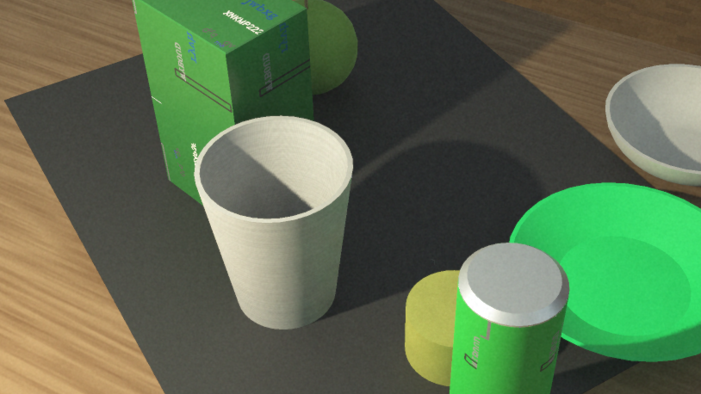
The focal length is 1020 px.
1. How far is the cup at (x=278, y=185) away from the bowl at (x=680, y=123)? In centimeters, please. Reply in plain English.
From the cup at (x=278, y=185) to the bowl at (x=680, y=123) it is 32.0 cm.
2. For the bowl at (x=680, y=123) and the cup at (x=278, y=185), whose distance to the camera is larger? Reply in plain English.
Between the bowl at (x=680, y=123) and the cup at (x=278, y=185), the one lying at greater depth is the bowl.
3. In this picture, how far from the camera is the plate at (x=640, y=270)? In centimeters, please. Reply in plain English.
Along the camera's viewing axis, the plate at (x=640, y=270) is 66.1 cm out.
4. Is pixel (x=351, y=192) farther from the camera than pixel (x=494, y=272)?
Yes
